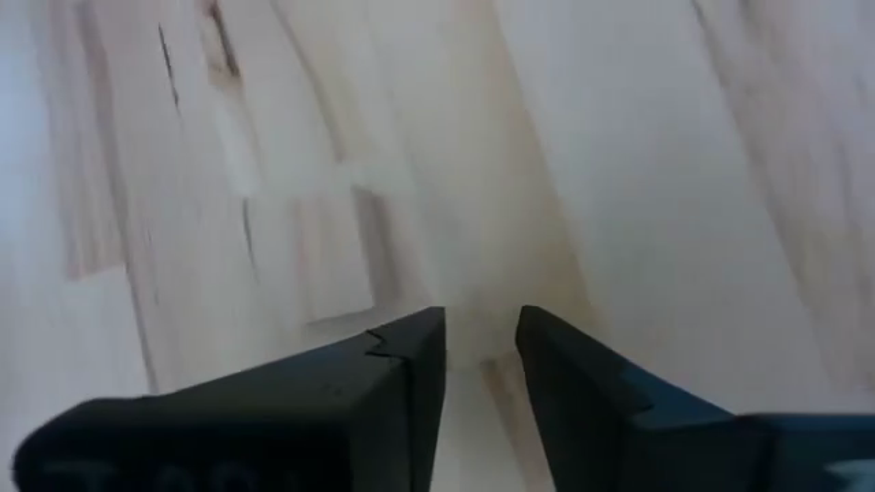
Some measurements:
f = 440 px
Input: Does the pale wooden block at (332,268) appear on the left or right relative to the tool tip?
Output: Left.
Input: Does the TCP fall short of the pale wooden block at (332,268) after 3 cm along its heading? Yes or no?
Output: No.
